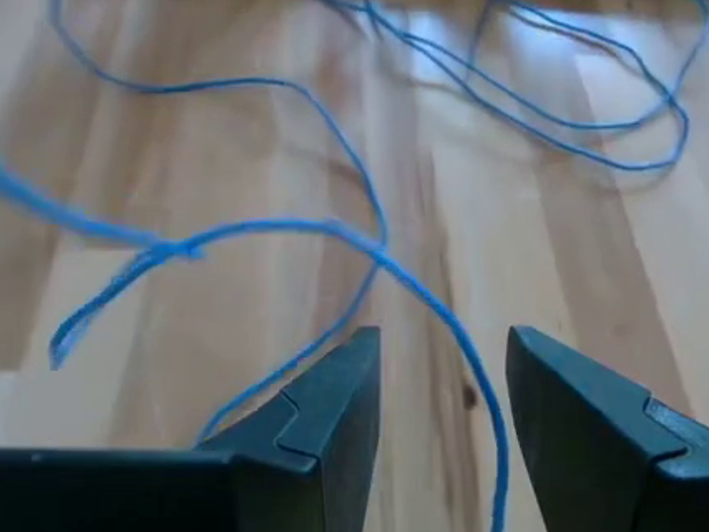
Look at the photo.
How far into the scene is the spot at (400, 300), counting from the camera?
It's roughly 229mm from the lens.
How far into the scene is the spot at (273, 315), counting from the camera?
It's roughly 221mm from the lens.
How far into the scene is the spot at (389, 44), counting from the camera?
It's roughly 308mm from the lens.
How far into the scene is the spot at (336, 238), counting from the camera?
It's roughly 241mm from the lens.
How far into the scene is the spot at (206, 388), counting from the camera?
It's roughly 205mm from the lens.
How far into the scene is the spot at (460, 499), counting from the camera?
It's roughly 192mm from the lens.
